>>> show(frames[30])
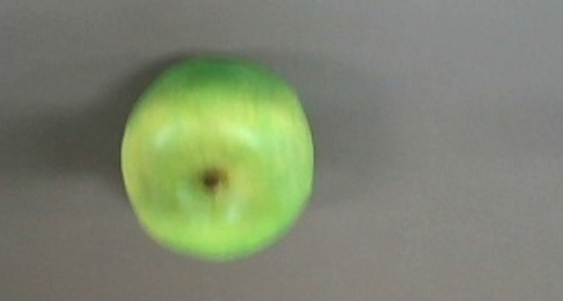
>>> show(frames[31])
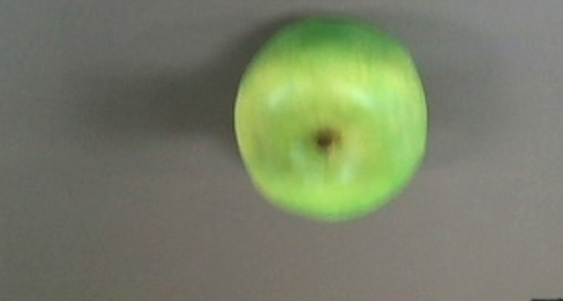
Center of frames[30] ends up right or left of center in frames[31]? Right
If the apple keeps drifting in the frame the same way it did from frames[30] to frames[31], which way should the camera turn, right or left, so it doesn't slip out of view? Right
